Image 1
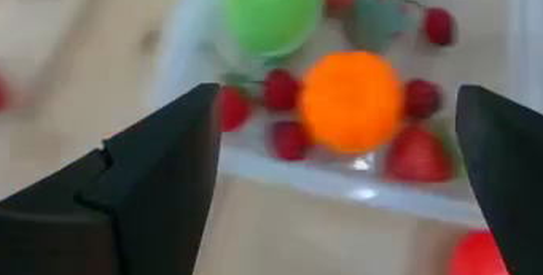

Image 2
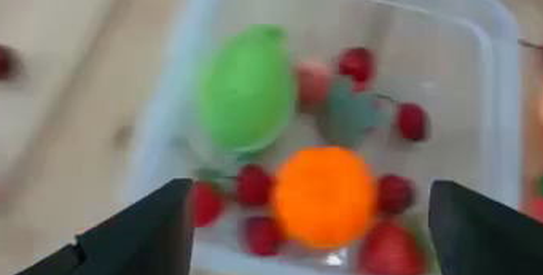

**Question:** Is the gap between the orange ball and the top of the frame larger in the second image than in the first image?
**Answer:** yes

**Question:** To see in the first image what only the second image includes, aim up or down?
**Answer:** up

